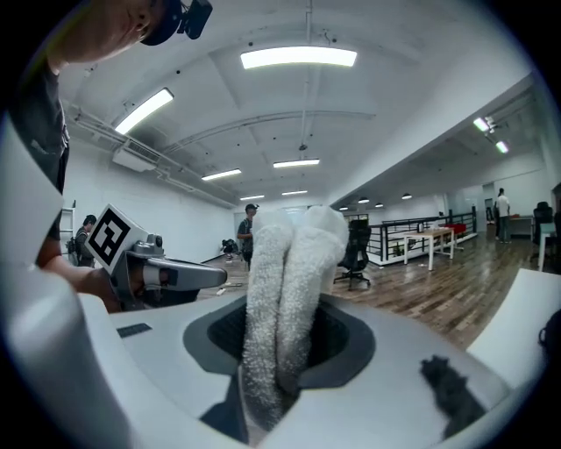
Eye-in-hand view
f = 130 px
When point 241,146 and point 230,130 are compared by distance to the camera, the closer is point 230,130.
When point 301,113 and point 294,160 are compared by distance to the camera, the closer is point 301,113.
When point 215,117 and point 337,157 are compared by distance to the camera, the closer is point 215,117.
